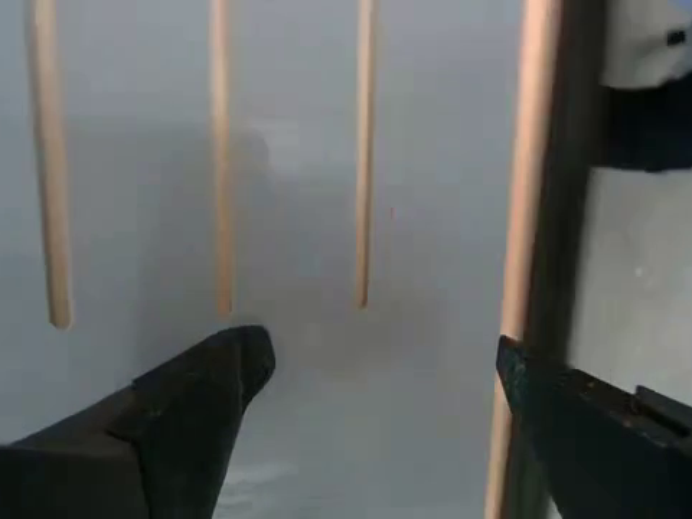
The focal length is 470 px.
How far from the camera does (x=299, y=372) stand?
12.4cm

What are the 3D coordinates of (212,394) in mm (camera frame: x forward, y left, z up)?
(82, 24, -24)

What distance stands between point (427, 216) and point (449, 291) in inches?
0.86

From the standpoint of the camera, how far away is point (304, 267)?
121mm

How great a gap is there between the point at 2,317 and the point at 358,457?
98mm

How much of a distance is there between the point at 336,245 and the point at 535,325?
6.2 centimetres

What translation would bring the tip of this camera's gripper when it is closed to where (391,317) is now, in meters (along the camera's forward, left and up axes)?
(0.018, -0.007, 0.004)

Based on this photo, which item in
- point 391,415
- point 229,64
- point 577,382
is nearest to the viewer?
point 577,382

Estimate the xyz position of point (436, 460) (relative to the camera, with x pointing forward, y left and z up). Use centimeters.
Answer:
(13.8, -2.7, -6.0)

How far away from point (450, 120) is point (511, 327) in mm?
61

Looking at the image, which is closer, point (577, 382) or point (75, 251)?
point (577, 382)

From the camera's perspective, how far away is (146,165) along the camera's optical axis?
0.11 meters

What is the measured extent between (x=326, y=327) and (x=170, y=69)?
0.07 m

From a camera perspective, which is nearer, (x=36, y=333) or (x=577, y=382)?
(x=577, y=382)

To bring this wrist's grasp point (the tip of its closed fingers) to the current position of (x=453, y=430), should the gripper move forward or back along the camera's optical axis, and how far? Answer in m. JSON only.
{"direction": "forward", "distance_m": 0.028}

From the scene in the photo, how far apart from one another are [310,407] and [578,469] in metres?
0.07

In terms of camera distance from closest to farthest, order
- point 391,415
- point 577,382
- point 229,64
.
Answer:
point 577,382 < point 229,64 < point 391,415

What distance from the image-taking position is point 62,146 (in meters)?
0.10

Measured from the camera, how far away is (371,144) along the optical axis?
118mm

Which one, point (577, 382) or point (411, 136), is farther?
point (411, 136)

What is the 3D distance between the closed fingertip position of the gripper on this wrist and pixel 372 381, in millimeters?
24

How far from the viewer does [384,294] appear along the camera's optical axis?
126mm

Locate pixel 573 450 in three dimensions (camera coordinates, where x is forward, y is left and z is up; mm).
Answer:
(78, -38, -32)

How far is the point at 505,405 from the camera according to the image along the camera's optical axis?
142 mm

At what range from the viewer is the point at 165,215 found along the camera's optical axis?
0.361 ft

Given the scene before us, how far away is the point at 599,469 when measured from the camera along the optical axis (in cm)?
7.2

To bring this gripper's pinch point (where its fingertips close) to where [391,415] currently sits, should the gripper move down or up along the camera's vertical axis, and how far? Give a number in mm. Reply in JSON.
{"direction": "down", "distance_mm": 24}
